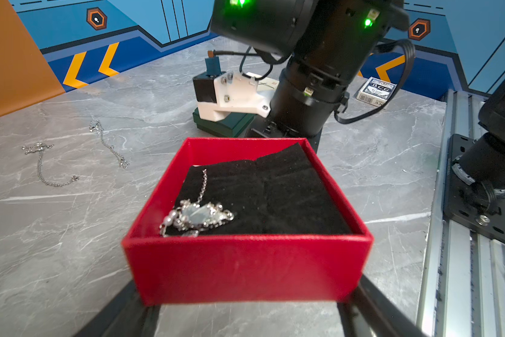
I want to touch the box at pixel (320, 256). How should I move, in my own frame? A rough figure will do.

right: 2 centimetres, up: 3 centimetres, back: 2 centimetres

